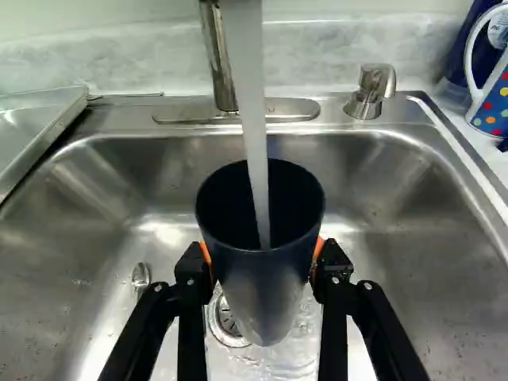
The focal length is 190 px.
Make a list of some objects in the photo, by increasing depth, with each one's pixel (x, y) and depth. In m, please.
1. silver faucet: [377, 82], 0.243 m
2. silver faucet: [225, 94], 0.255 m

